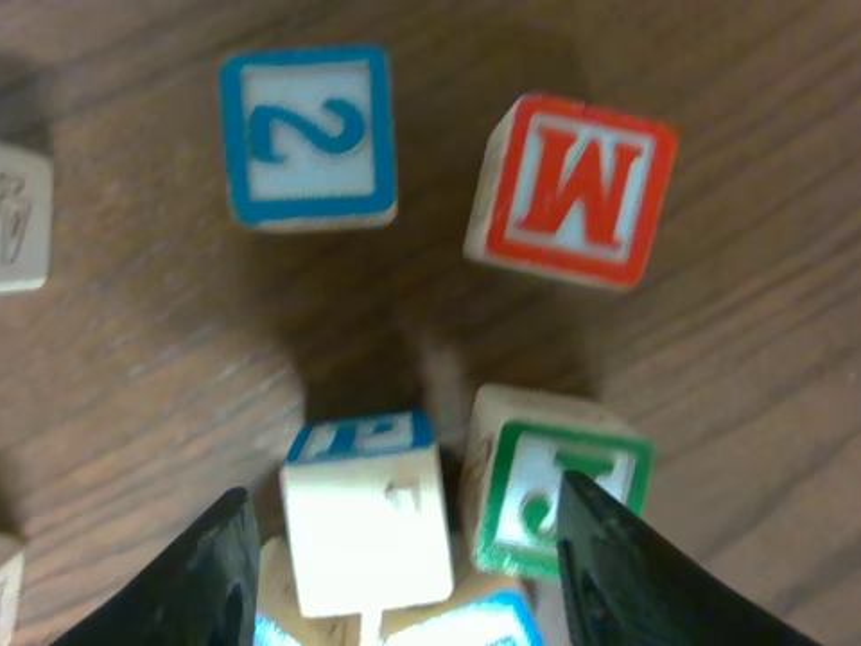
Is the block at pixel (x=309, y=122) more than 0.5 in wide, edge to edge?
Yes.
